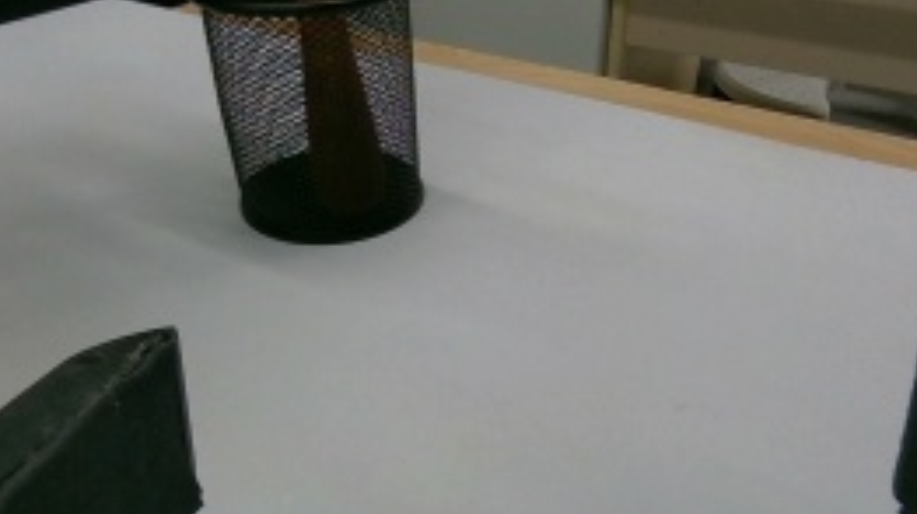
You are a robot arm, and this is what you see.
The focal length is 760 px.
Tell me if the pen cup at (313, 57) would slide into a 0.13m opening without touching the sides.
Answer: yes
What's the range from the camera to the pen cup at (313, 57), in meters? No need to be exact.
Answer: around 0.28m
